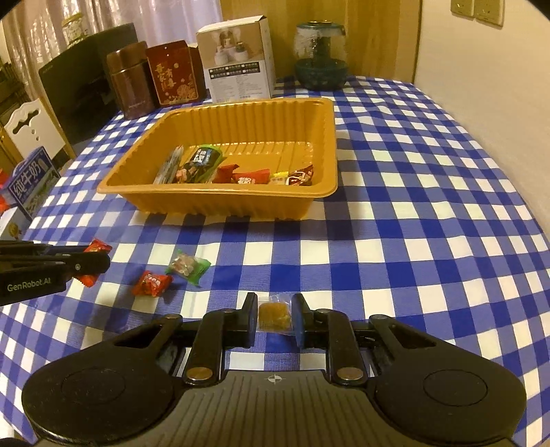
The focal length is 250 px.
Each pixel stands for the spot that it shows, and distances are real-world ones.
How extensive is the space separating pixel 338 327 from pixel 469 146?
47.5 cm

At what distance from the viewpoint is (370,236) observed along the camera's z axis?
25.2 cm

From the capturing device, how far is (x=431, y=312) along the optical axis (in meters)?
0.193

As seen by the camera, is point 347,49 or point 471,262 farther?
point 347,49

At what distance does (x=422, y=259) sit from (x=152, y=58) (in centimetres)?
64.5

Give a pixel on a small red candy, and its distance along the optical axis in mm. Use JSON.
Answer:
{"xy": [151, 282], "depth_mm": 224}

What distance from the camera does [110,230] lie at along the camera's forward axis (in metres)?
0.295

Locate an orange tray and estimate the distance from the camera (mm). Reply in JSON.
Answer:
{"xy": [240, 209], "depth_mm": 269}

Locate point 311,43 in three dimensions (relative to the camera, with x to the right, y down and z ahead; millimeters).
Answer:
(75, -403, 416)

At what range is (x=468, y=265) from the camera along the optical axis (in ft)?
0.705

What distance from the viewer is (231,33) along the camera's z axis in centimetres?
38.0

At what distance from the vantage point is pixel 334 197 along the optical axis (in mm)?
293

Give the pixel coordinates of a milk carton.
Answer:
(31, 185)

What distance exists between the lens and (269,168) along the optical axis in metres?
0.339

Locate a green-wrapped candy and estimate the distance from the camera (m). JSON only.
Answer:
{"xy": [188, 265], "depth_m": 0.239}

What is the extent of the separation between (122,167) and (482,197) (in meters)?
0.493

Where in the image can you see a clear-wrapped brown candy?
(274,316)

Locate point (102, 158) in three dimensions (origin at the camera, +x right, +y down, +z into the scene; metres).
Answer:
(-0.355, -0.164, 0.425)

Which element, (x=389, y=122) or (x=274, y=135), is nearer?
(x=274, y=135)

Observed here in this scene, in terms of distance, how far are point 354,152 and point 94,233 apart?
1.277 ft

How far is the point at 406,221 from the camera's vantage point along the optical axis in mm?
260

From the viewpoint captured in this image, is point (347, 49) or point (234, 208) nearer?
point (234, 208)
